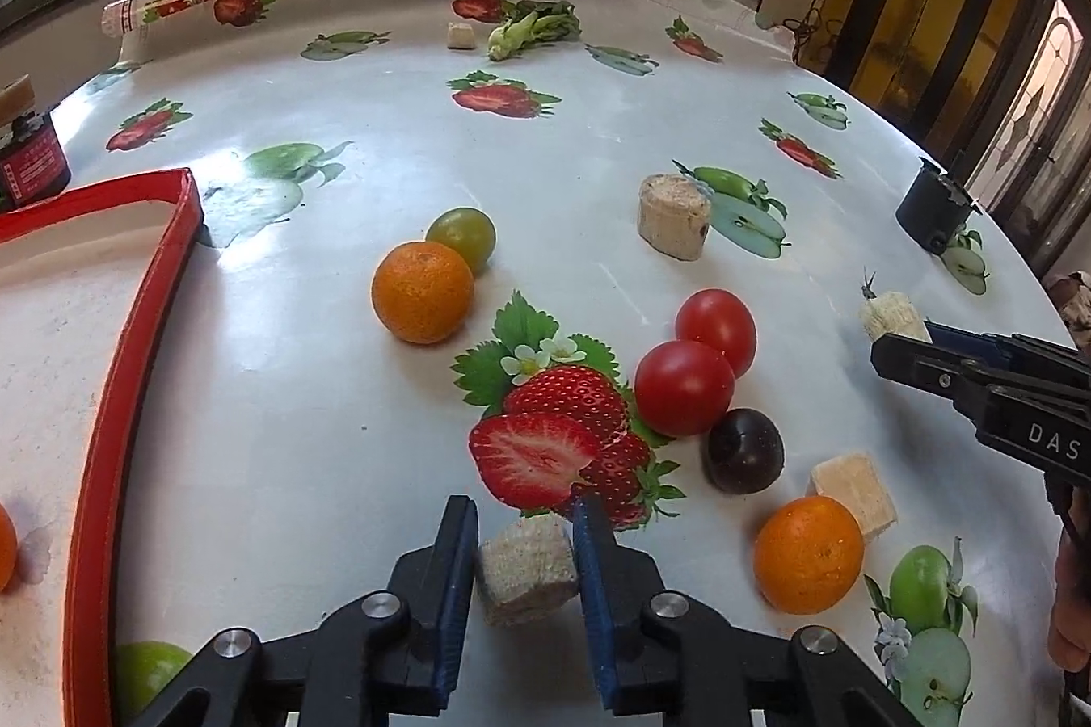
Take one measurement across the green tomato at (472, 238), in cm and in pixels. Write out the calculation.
Physical size ≈ 2.4 cm
Edges: (441, 215), (491, 252)
Size in pixels = √((491 − 441)² + (252 − 215)²) = 62 px
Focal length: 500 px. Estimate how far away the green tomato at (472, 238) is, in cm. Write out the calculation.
Depth = focal length × physical size / size in pixels = 500 × 2.4 / 62 = 19.4 cm
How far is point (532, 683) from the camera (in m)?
0.113
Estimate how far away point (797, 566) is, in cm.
11.6
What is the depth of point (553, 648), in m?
0.119
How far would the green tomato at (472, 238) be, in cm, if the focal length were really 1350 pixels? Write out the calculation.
Depth = focal length × physical size / size in pixels = 1350 × 2.4 / 62 = 52.3 cm
